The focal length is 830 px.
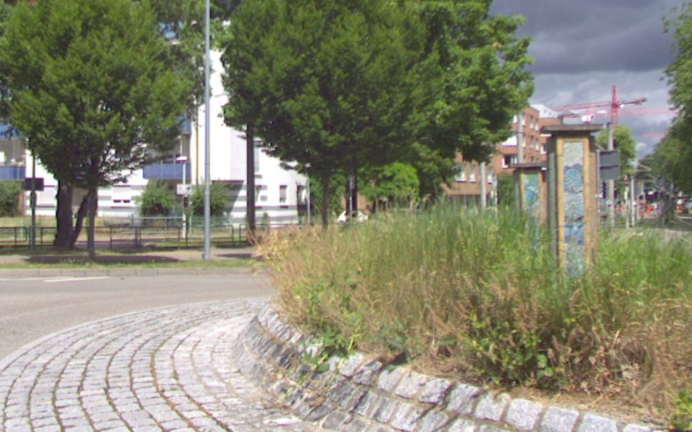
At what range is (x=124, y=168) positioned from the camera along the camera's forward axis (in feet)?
61.3

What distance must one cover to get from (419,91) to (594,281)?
692 inches

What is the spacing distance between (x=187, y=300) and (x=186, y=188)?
29.2 m

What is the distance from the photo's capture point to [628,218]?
7048mm

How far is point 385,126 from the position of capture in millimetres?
20772

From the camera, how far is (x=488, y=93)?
97.0 ft

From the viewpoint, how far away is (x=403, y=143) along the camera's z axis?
21660mm

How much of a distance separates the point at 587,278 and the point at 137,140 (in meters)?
15.3

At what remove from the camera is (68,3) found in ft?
58.5

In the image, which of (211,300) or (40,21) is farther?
(40,21)

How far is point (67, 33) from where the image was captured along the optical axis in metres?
17.7

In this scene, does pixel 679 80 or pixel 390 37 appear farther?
pixel 679 80

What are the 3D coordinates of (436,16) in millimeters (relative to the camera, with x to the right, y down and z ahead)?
(3036, -6689, 29399)

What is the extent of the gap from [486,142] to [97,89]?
15014 mm

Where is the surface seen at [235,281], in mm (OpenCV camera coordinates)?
(-2427, 1399, 18189)

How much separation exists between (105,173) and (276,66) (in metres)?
4.97

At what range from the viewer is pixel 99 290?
15.1 metres

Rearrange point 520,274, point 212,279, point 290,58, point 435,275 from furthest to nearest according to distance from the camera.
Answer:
point 290,58 > point 212,279 > point 435,275 > point 520,274

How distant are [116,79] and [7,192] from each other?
35300 mm

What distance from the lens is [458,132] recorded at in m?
29.1

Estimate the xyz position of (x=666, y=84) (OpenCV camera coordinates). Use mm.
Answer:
(24876, -10324, 71699)

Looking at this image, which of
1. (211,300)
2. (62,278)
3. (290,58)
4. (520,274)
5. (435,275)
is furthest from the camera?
(290,58)

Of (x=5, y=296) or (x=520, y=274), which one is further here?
(x=5, y=296)
